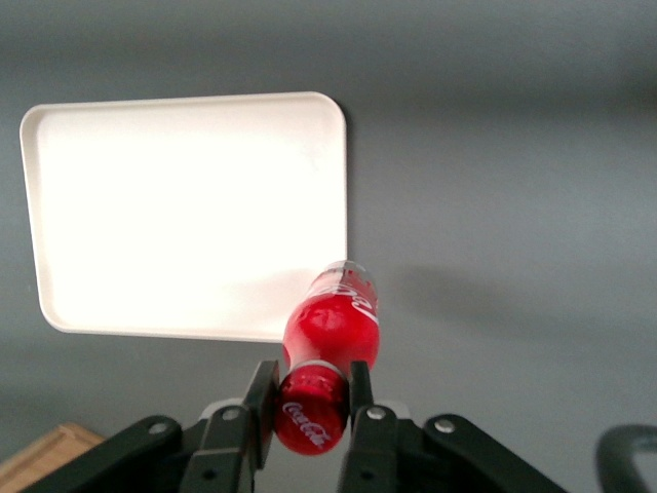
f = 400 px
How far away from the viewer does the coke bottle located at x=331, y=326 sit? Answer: 18.0 cm
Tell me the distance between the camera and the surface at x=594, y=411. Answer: 41.9 cm
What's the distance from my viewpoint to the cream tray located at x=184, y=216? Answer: 44.8 cm
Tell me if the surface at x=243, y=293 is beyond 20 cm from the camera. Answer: Yes
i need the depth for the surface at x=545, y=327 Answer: 41.4 cm
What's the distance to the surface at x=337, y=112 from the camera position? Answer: 40.6 cm
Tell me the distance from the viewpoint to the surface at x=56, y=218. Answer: 47.0 cm
